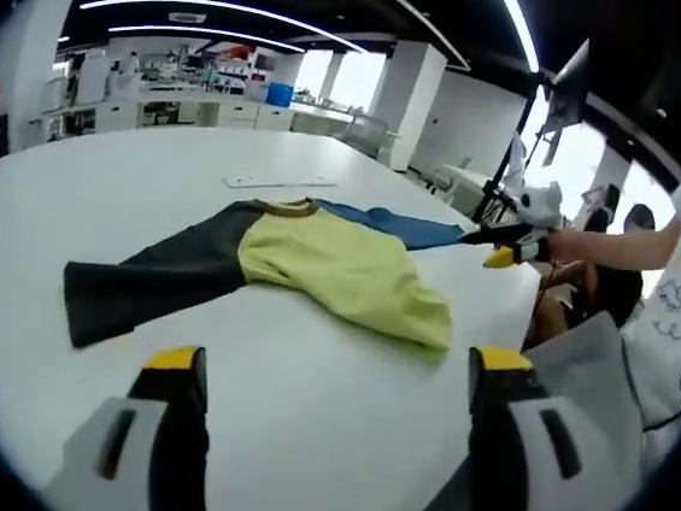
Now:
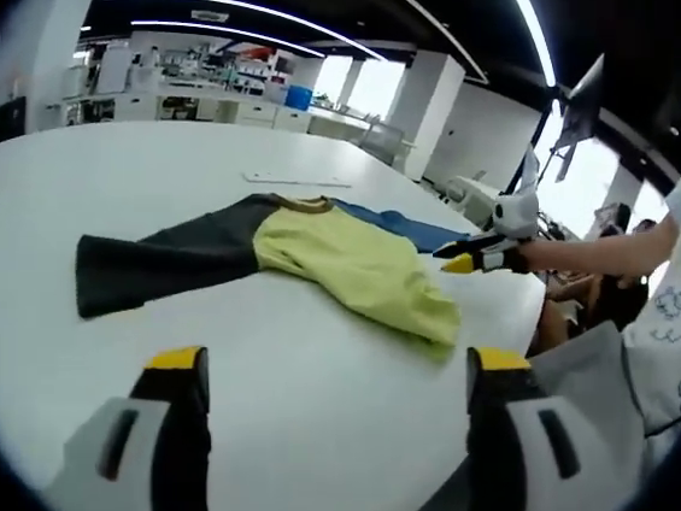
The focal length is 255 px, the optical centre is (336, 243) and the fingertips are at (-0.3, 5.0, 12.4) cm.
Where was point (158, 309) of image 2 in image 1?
[148, 332]
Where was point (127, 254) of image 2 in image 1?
[110, 279]
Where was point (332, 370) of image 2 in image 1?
[324, 381]
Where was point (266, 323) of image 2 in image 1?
[256, 338]
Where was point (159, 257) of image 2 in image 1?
[143, 279]
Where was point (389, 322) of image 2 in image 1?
[381, 328]
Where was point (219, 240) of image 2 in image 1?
[203, 254]
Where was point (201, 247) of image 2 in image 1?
[184, 264]
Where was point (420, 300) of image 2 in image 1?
[411, 303]
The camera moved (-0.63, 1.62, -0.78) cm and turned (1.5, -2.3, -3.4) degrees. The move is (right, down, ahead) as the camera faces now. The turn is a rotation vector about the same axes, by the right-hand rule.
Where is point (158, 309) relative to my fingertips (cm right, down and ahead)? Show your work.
Match in image 1: (148, 332)
Lens distortion: too large to triangulate
Depth: about 20.7 cm
Right of the camera: about -18.2 cm
Down from the camera: about 6.7 cm
From the fingertips = (right, down, depth) - fingertips = (-18.2, 6.7, 20.7) - (-0.3, 5.0, 12.4) = (-17.9, 1.7, 8.3) cm
Between the fingers? no
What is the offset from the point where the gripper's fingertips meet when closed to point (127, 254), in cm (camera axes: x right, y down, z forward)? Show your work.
Match in image 1: (110, 279)
Lens distortion: too large to triangulate
Depth: about 21.3 cm
Right of the camera: about -23.4 cm
Down from the camera: about 1.3 cm
From the fingertips = (right, down, depth) - fingertips = (-23.4, 1.3, 21.3) - (-0.3, 5.0, 12.4) = (-23.1, -3.7, 8.9) cm
Between the fingers? no
